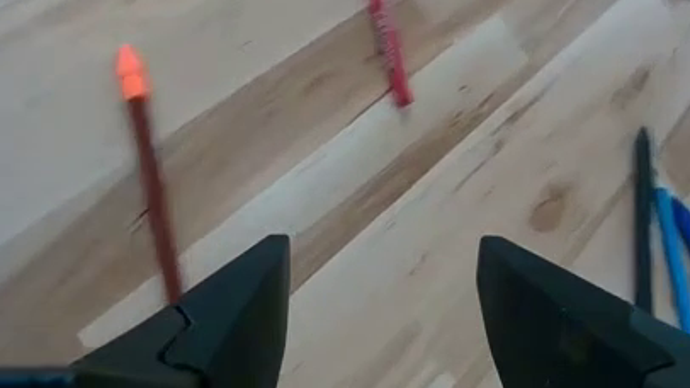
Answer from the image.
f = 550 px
what depth is the red-brown pencil at 145,164 at

Approximately 229 mm.

Quick one: depth of the spot at pixel 264,152?

Approximately 252 mm.

Distance of the spot at pixel 264,152 relative to the spot at pixel 413,210?

Approximately 81 mm.

Need depth of the red crayon at 386,28 from the camera.

Approximately 286 mm.

